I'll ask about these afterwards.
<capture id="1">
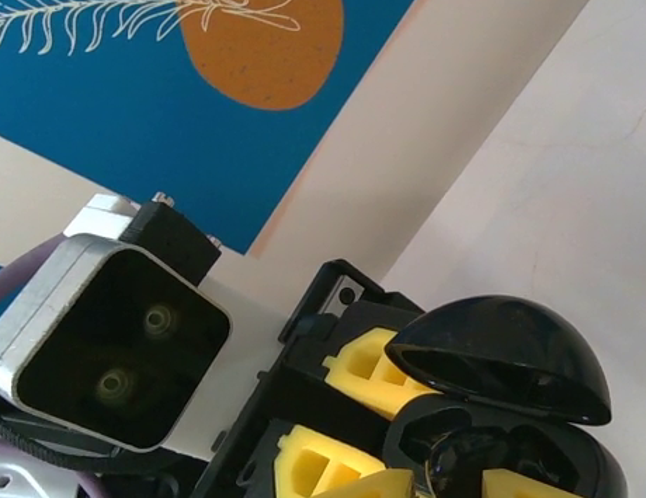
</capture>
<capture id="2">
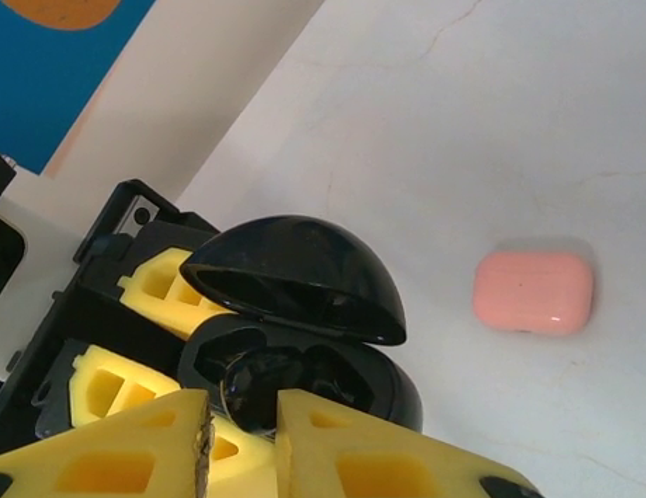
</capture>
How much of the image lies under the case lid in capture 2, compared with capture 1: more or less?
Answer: more
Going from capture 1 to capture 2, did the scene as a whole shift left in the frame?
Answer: yes
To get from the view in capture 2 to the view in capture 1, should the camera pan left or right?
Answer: left
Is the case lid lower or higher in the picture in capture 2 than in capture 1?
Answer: higher
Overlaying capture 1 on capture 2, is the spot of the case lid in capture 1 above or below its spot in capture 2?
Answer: below
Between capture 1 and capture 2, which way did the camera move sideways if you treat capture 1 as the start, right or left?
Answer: right
